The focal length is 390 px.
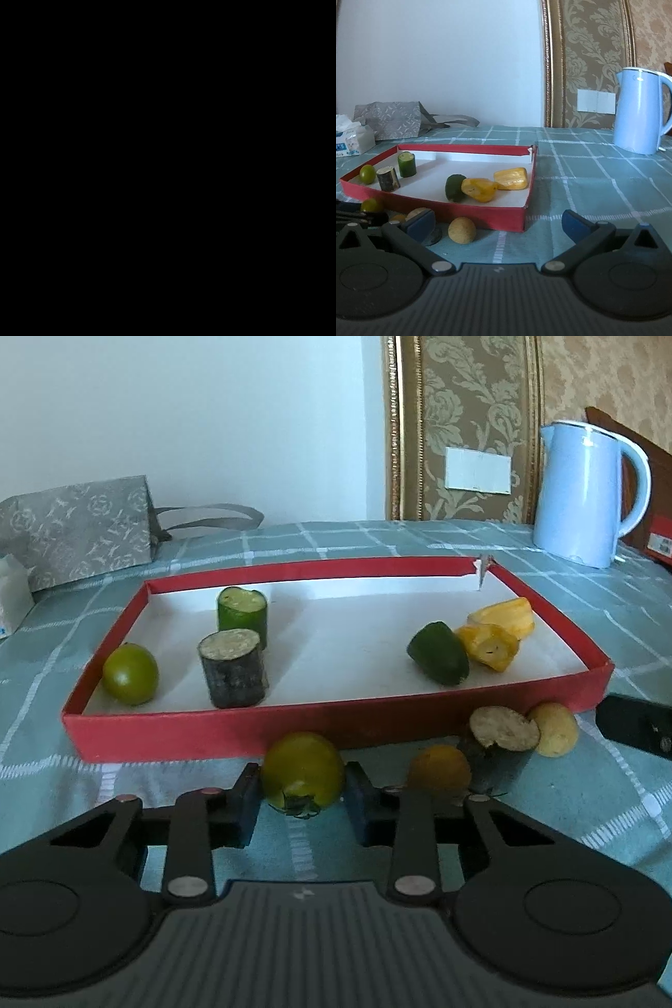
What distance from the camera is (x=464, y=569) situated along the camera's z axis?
0.352 metres

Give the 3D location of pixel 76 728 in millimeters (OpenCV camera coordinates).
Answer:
(-124, 27, 154)

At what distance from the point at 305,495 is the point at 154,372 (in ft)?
1.358

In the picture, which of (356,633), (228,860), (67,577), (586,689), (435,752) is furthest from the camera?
(67,577)

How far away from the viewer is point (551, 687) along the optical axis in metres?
0.189

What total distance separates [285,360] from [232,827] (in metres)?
0.815

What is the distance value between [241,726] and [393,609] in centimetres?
18.8

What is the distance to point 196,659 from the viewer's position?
0.828 ft

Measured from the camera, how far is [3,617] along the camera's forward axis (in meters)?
0.284

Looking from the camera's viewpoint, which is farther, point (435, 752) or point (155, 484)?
point (155, 484)

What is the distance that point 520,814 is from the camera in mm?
85

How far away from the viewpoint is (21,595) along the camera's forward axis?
1.075 feet

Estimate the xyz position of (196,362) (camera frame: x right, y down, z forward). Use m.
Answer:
(-0.250, -0.599, 0.529)

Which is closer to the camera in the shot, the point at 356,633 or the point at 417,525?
the point at 356,633

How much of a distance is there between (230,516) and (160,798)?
19.74 inches

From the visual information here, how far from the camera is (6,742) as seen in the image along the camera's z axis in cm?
17.7

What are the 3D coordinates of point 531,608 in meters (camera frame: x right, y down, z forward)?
(0.161, -0.051, 0.286)

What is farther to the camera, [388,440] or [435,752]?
[388,440]

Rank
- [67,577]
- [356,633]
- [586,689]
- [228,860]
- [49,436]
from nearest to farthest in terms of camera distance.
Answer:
[228,860] → [586,689] → [356,633] → [67,577] → [49,436]

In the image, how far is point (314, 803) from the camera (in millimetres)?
133

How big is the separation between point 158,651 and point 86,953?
0.817 feet

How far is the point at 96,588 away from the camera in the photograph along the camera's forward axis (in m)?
0.386

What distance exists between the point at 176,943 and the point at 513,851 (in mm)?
64
